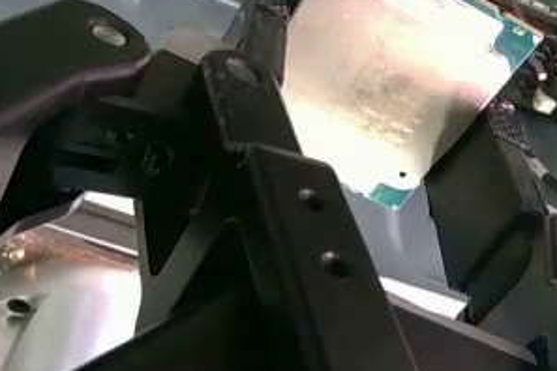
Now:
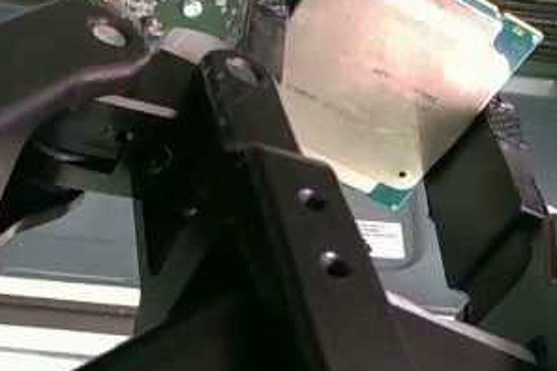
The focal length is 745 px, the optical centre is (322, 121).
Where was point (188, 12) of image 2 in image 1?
out of view
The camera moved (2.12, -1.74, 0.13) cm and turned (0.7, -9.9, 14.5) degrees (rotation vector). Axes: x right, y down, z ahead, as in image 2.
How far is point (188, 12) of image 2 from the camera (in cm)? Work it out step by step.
Same point in image 1: out of view, so can't triangulate
Depth by eye: about 31.5 cm
